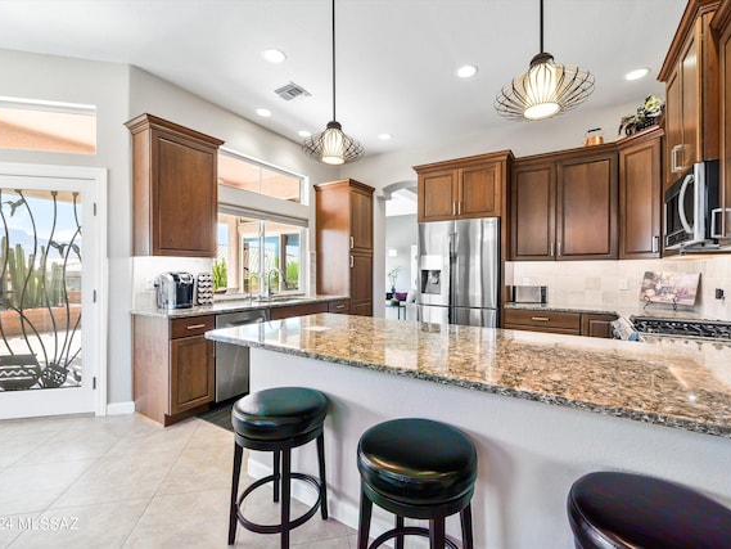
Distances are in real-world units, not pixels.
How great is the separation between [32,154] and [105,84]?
0.85 meters

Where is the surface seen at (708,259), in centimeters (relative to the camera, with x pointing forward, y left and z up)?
(270, -286, 13)

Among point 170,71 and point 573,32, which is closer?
point 573,32

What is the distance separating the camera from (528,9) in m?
2.30

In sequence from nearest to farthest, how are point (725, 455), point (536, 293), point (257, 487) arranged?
point (725, 455)
point (257, 487)
point (536, 293)

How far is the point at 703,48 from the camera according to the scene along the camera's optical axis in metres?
1.60

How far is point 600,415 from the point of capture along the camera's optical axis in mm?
1059

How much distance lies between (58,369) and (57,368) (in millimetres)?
15

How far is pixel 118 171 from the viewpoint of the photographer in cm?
307

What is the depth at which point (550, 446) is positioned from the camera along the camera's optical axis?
3.72 ft

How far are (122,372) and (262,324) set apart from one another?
1901 millimetres

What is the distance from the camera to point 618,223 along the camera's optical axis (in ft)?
10.8

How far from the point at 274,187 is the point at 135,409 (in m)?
2.96

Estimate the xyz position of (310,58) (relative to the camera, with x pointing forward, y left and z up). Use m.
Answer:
(2.93, 0.47, 1.86)

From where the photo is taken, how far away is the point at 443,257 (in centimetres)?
397

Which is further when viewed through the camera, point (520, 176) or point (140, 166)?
point (520, 176)

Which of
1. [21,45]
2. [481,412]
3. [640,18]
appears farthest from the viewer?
[21,45]

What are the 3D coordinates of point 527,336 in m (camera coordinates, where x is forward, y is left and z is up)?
(1.67, -0.82, -0.31)

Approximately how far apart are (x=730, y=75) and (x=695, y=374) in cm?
140

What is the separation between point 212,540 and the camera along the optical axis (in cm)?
163

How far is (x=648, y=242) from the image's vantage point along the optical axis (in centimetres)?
303

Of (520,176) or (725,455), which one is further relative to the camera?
(520,176)

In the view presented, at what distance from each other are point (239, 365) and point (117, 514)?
5.32 feet
